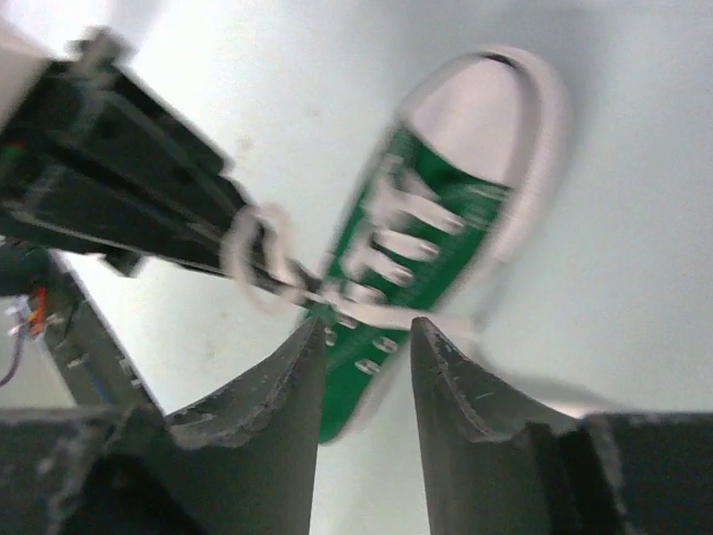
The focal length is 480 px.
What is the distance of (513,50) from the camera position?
217 mm

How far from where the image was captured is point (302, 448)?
0.111 meters

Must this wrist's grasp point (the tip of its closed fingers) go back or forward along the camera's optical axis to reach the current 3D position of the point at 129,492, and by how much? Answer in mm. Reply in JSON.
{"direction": "back", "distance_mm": 108}

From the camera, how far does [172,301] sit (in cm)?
44.3

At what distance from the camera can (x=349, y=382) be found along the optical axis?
261 millimetres

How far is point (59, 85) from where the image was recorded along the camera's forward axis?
0.162 metres

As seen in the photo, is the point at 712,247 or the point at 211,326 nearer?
the point at 712,247

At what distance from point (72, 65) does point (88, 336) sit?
0.449 m

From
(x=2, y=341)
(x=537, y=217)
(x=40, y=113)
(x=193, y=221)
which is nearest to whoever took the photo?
(x=40, y=113)

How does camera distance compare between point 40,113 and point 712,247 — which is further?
point 712,247

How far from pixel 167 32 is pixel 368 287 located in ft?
1.087

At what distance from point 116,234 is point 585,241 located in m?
0.208

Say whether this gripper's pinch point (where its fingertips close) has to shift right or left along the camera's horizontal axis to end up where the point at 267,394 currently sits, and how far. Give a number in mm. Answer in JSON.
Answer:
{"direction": "left", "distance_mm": 19}

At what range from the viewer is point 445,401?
88 millimetres

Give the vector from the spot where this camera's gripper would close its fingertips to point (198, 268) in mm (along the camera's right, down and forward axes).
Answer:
(-68, -18, 52)

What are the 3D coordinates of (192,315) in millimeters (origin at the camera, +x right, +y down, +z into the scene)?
(-145, 43, 426)

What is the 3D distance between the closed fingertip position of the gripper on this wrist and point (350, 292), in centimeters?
9.3

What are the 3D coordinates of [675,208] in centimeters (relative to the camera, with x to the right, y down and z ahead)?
(14.2, -2.6, 20.9)

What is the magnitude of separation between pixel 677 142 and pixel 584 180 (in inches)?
1.62

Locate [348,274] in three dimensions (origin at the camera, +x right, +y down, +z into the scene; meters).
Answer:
(-0.004, 0.004, 0.246)

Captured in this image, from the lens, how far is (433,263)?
0.755ft

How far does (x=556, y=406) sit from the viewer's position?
245mm

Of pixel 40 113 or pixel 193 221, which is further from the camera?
pixel 193 221

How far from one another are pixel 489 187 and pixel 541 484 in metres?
0.184

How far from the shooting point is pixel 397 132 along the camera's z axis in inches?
10.04

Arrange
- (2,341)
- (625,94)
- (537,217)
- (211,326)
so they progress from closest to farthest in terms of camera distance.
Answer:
(625,94) → (537,217) → (211,326) → (2,341)

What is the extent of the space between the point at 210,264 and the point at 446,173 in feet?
0.376
